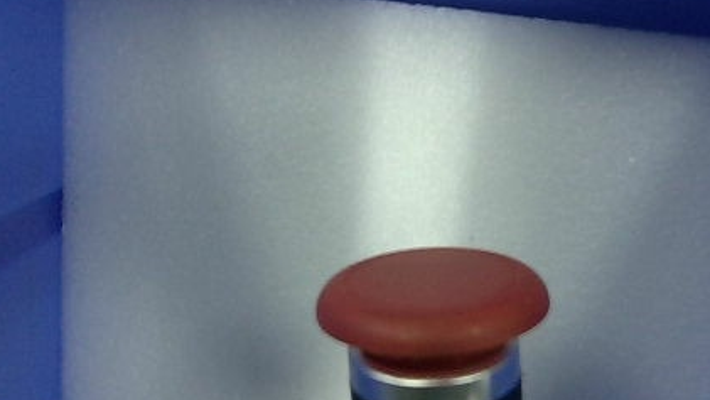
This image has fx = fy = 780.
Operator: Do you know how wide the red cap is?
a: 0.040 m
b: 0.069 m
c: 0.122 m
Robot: a
